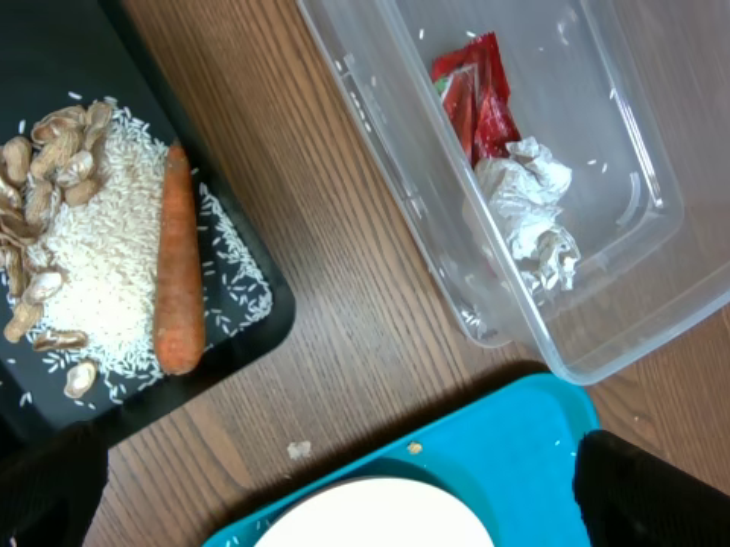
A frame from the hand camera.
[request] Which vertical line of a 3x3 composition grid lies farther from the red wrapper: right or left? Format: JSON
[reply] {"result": "left"}
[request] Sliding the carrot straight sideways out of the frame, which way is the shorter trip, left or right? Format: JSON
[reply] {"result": "left"}
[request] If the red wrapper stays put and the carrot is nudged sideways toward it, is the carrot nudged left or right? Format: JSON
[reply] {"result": "right"}
